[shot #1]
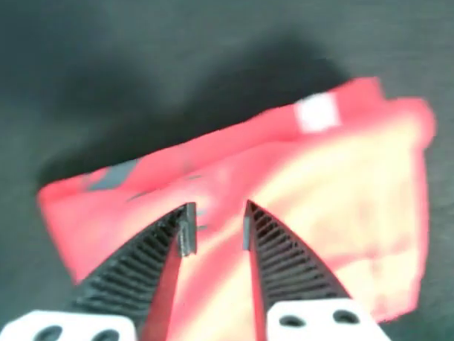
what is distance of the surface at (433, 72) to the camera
around 156 mm
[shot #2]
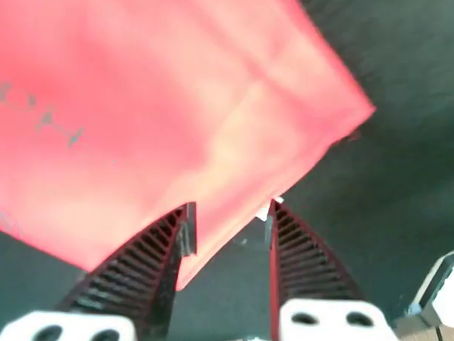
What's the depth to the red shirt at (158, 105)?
around 148 mm
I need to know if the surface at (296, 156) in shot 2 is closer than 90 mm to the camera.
no
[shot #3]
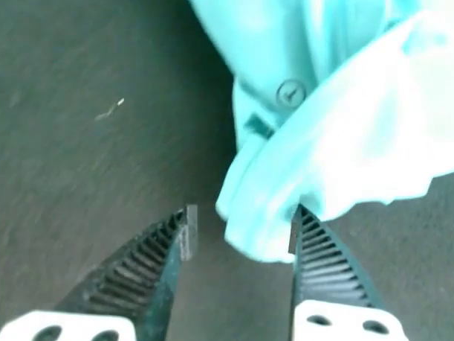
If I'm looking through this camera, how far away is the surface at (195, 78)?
around 150 mm
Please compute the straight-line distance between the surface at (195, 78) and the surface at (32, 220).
around 109 mm
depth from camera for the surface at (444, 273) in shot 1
around 180 mm
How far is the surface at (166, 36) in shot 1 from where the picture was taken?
around 148 mm
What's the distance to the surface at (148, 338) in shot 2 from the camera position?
around 78 mm
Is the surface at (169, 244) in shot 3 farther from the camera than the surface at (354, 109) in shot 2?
no
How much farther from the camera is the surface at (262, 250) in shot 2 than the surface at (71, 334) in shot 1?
133 mm
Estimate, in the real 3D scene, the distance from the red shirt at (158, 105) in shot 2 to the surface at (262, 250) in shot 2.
around 106 mm
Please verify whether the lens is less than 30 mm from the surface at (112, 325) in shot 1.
no
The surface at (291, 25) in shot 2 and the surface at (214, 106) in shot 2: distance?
around 46 mm
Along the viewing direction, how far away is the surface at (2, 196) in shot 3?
around 170 mm
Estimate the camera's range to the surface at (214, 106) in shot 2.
around 151 mm
